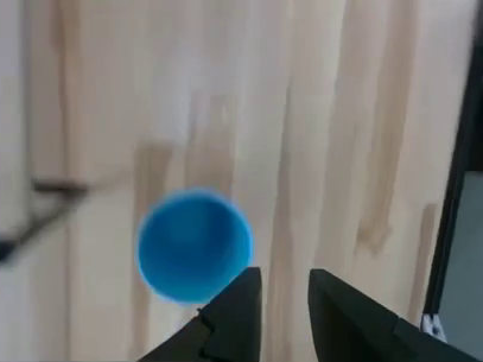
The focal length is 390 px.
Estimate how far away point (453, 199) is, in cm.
41.3
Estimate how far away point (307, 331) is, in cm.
40.8
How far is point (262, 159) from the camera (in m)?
0.36
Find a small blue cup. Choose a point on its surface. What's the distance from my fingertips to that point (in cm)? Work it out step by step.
Where the fingertips would meet: pixel (287, 285), depth ~ 11.0 cm
Small blue cup: pixel (195, 247), depth ~ 31.6 cm
Forward = object depth - fingertip depth = 31.6 - 11.0 = 20.6 cm
Right of the fingertips ~ -5.6 cm
Down from the fingertips ~ 0.5 cm
Distance = sqrt(forward**2 + right**2 + down**2) = sqrt(20.6**2 + (-5.6)**2 + 0.5**2) = 21.4 cm
